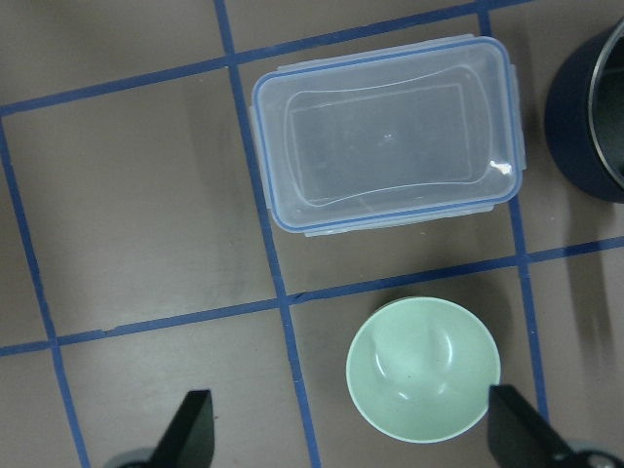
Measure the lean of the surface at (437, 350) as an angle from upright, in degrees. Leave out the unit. 83
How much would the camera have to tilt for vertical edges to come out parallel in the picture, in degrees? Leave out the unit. 83
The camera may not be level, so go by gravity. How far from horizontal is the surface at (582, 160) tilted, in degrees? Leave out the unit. 84
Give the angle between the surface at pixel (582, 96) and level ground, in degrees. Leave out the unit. 89
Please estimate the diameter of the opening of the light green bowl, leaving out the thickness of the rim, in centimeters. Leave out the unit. 12.9
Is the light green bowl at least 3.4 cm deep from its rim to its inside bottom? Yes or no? Yes
